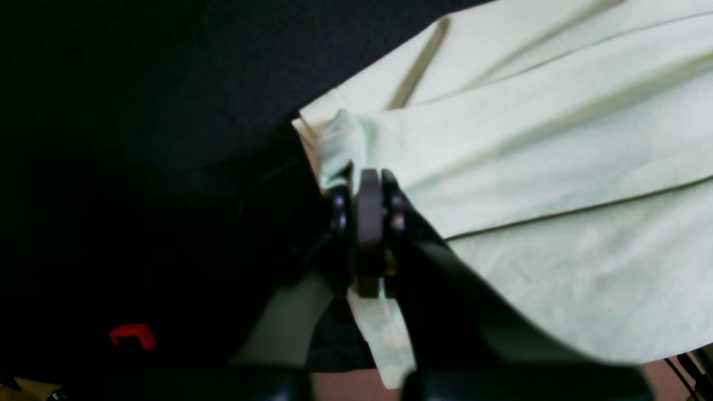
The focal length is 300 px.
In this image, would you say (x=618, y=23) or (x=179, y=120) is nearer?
(x=618, y=23)

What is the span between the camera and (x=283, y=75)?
153 mm

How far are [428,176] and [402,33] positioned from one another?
2.59 inches

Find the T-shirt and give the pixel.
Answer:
(545,166)

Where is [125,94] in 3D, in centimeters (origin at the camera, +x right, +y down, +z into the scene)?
(-13.8, -6.3, 17.5)

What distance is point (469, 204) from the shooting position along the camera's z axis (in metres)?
0.150

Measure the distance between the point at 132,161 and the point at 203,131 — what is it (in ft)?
0.197

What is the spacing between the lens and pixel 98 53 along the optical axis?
169mm

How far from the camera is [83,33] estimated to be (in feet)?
0.545

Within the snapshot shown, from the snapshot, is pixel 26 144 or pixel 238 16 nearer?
pixel 238 16

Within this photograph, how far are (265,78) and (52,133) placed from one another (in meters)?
0.162

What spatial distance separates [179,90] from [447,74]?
143 mm

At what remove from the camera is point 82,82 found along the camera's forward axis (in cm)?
17.8

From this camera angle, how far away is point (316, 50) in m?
0.146

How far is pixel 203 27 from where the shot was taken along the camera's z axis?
0.151 m

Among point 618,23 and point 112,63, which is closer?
point 618,23

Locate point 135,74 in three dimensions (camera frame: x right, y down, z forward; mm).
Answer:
(-128, -72, 169)

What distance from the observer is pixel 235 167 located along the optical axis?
0.177 meters
